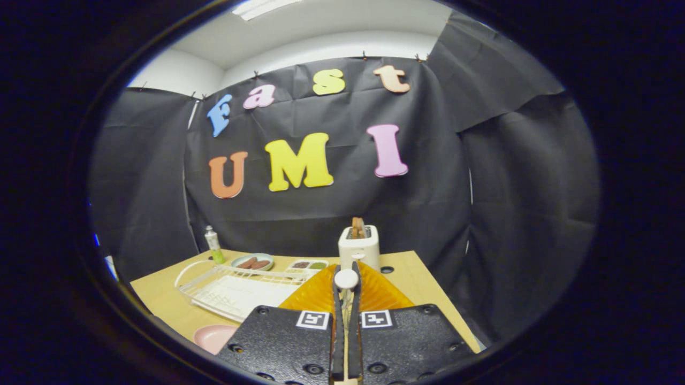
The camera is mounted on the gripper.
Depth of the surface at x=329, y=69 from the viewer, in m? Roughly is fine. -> 0.79 metres
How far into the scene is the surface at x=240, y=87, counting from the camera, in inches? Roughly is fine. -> 32 inches
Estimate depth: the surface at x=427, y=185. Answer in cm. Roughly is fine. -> 79 centimetres
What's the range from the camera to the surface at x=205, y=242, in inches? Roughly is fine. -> 34 inches
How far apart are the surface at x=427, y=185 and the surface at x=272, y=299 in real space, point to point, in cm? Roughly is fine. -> 84 centimetres
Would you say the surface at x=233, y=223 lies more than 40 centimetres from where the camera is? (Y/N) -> Y
